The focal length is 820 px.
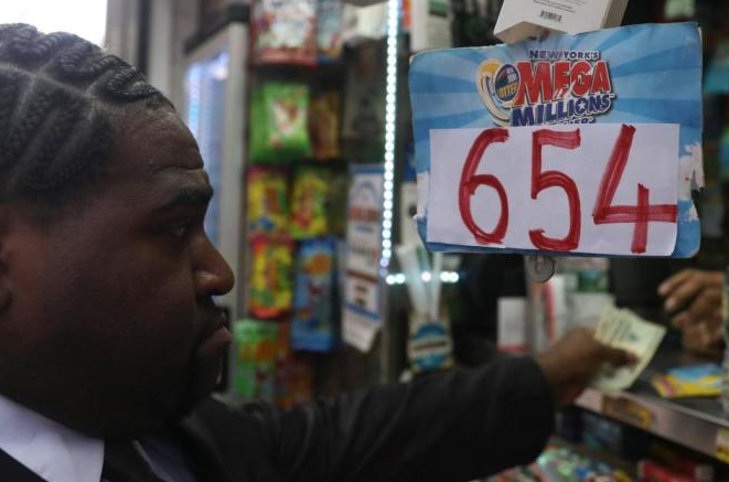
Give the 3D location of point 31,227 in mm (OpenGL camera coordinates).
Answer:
(-353, 14, -898)

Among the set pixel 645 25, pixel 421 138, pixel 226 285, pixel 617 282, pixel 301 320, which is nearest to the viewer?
pixel 645 25

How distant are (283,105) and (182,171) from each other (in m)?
2.37

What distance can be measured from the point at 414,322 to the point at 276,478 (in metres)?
0.93

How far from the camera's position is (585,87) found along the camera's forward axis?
29.1 inches

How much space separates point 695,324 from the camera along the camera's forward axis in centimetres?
175

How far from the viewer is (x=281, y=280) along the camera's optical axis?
3345 millimetres

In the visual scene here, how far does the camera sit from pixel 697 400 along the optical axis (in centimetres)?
147

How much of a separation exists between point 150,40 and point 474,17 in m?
4.04

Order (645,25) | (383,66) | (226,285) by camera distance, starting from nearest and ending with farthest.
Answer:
(645,25)
(226,285)
(383,66)

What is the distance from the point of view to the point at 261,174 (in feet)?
11.2

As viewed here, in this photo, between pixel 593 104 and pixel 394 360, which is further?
pixel 394 360

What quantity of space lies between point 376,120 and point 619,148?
7.11 ft

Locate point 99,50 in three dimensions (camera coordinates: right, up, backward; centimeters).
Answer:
(-32, 23, -101)

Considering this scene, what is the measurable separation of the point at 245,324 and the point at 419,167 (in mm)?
2526

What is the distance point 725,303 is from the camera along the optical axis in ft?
4.89

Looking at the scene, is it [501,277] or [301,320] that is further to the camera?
[301,320]

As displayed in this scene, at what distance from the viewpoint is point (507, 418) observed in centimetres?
151

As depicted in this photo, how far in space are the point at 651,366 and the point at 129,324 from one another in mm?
1179

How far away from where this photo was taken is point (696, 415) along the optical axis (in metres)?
1.36

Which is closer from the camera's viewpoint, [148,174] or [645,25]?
[645,25]

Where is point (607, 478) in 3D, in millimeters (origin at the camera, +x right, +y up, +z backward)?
(484, -473, -1615)

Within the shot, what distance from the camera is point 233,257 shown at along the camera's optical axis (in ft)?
11.7
